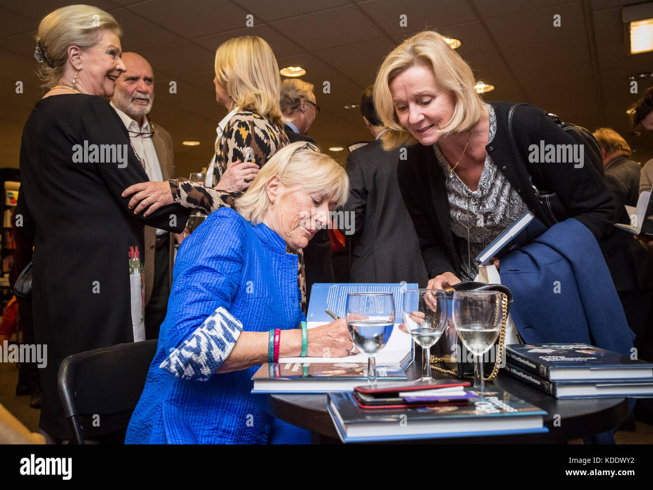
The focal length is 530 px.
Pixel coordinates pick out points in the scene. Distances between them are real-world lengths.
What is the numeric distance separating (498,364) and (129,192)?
1176mm

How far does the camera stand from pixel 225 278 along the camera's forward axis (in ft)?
3.54

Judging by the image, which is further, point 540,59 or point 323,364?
point 540,59

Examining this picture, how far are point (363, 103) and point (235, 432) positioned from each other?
201 centimetres

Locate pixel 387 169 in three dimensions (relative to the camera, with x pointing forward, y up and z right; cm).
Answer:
(231, 33, 26)

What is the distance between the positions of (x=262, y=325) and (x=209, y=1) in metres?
3.57

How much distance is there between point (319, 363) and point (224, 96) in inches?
59.6

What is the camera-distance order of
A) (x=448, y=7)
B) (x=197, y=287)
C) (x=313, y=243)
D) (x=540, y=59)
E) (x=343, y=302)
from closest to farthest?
(x=197, y=287) < (x=343, y=302) < (x=313, y=243) < (x=448, y=7) < (x=540, y=59)

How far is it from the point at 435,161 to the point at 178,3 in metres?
3.19

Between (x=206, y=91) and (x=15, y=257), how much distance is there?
12.5 ft

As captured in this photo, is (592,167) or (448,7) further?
(448,7)

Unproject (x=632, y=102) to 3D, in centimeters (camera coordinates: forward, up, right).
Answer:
(696, 186, 401)

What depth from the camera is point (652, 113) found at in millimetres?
2943

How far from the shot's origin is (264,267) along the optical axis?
48.7 inches

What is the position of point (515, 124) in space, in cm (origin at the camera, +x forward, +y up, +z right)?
(150, 34, 54)

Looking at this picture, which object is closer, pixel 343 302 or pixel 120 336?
pixel 343 302

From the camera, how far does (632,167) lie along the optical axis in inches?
141

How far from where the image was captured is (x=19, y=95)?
6.31 metres

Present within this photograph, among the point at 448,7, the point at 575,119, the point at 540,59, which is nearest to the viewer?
the point at 448,7

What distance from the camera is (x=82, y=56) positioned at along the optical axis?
180 cm

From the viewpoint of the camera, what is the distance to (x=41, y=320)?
1.67 meters

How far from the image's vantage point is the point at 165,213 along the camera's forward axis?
167 cm

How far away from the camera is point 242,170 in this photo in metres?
1.83
